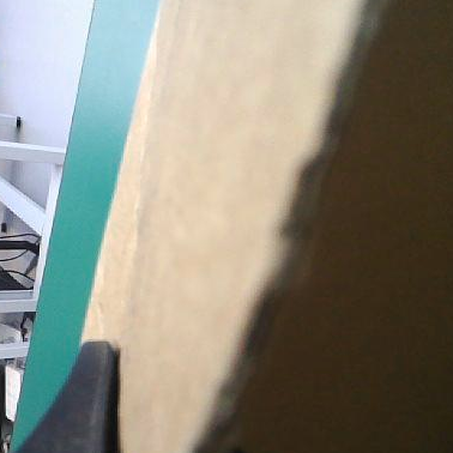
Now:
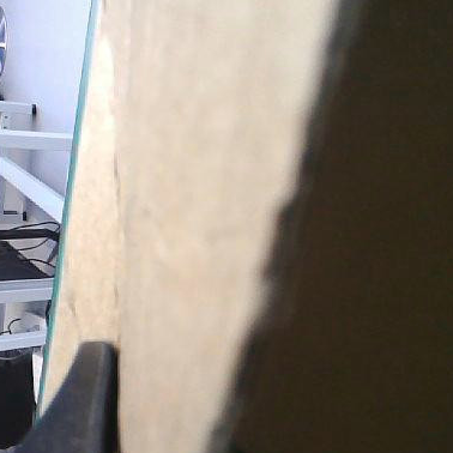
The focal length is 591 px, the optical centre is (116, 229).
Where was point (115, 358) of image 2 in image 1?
on the gripper
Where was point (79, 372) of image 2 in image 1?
on the gripper
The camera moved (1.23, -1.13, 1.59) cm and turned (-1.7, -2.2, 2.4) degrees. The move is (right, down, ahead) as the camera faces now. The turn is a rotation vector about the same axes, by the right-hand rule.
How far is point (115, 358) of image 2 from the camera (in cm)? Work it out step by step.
In image 1: it moves with the camera, so can't triangulate
Estimated depth: about 10.7 cm
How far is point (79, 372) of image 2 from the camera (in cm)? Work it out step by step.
In image 1: it moves with the camera, so can't triangulate
Estimated depth: about 10.1 cm
